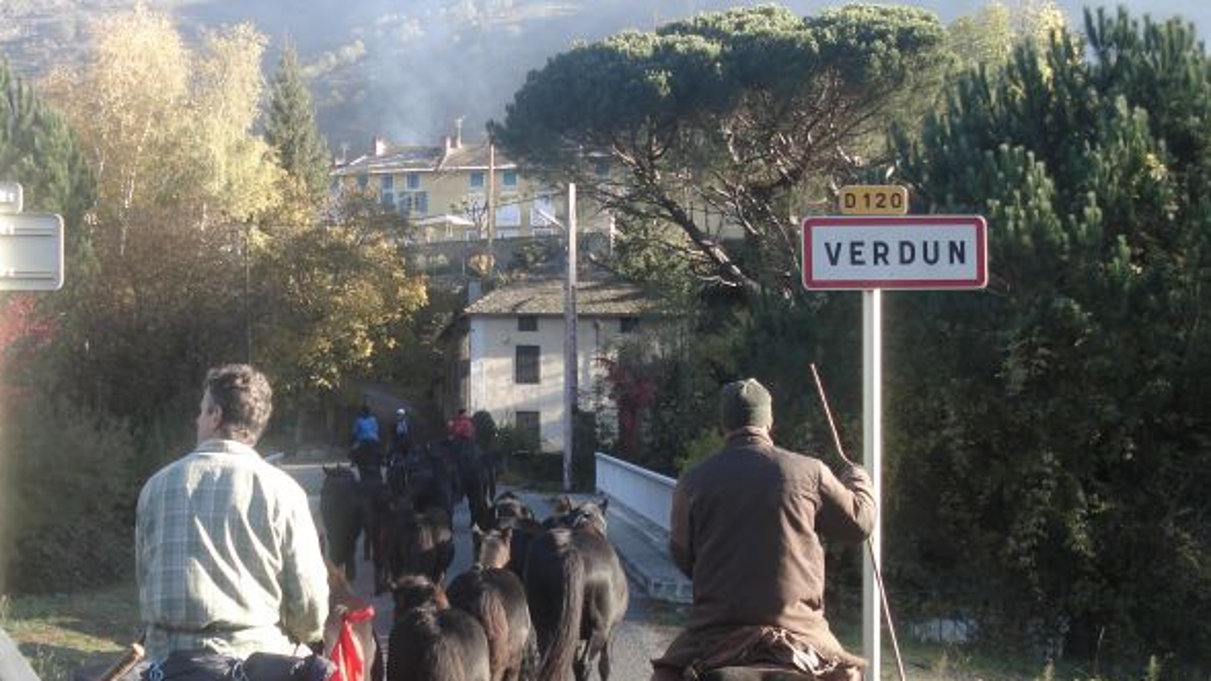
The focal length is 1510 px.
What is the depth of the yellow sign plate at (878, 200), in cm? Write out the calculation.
Edges: (838, 200), (909, 200)
Physical size ≈ 34.5 cm
Apparent size = 909 - 838 = 71 px
Distance = focal length * physical size / apparent size = 1510 * 34.5 / 71 = 733.7 cm
